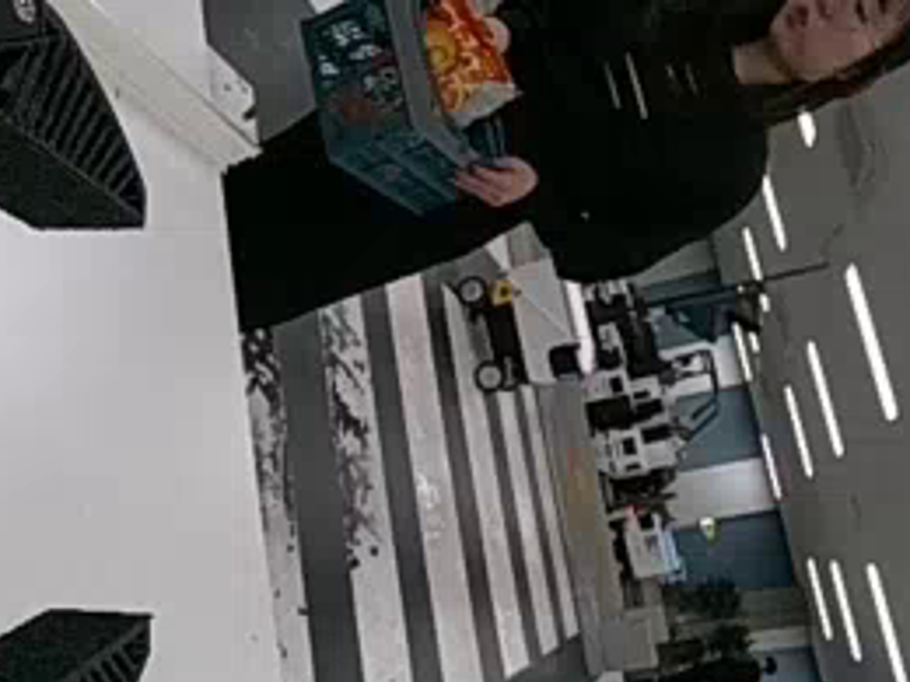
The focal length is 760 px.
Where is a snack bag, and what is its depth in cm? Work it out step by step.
Position in the image: (470, 75)
Endpoints: (435, 72), (491, 43)
Size in pixels = sqrt((491 - 435)^2 + (72 - 43)^2) = 63 px
Real size: about 8.6 cm
Distance = focal length * real size / size in pixels = 760 * 8.6 / 63 = 103.7 cm
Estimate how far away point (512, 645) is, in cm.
423.0
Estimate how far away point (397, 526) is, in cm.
299.9
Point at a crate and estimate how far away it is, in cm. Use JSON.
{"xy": [393, 141], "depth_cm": 102.4}
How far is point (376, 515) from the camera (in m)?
2.846
